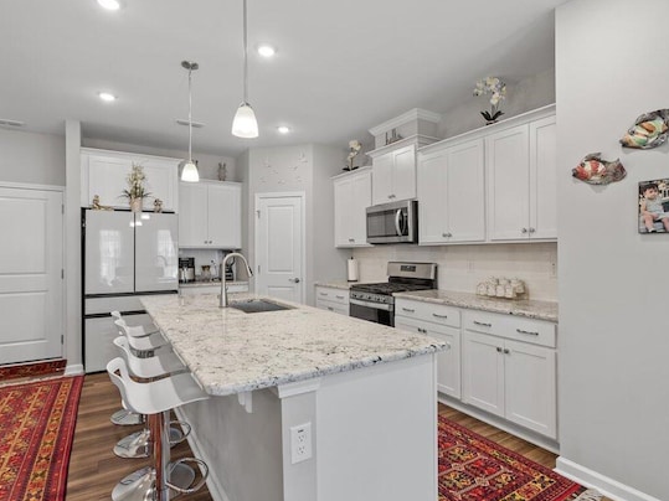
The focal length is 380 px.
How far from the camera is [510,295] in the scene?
3033 millimetres

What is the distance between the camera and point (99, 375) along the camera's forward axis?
4299 mm

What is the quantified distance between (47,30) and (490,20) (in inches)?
111

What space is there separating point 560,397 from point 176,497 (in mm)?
2257

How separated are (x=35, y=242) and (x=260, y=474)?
4660mm

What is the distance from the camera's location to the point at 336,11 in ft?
7.64

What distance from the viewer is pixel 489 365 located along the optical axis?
8.96ft

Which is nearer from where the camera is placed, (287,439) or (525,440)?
(287,439)

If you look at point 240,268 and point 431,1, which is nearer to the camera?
point 431,1

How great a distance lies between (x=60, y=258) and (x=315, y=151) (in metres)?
3.43

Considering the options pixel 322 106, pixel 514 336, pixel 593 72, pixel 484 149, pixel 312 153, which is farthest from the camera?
pixel 312 153

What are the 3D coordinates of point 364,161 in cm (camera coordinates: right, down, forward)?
(42, -122, 526)

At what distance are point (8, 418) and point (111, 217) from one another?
83.1 inches

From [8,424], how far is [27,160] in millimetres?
3110

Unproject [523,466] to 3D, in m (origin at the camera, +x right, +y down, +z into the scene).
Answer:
(1.14, 1.30, 2.26)

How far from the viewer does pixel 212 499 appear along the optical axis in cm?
207

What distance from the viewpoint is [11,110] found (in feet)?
13.0

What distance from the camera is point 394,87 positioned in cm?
338

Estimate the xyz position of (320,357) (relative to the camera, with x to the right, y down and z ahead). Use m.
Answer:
(-0.05, 0.38, 1.35)

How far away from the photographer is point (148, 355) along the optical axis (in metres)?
2.68

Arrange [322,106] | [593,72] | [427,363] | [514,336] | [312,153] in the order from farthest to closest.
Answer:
[312,153] > [322,106] > [514,336] > [593,72] > [427,363]

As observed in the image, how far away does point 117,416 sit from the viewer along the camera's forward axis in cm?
306

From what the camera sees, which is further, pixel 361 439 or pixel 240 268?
pixel 240 268
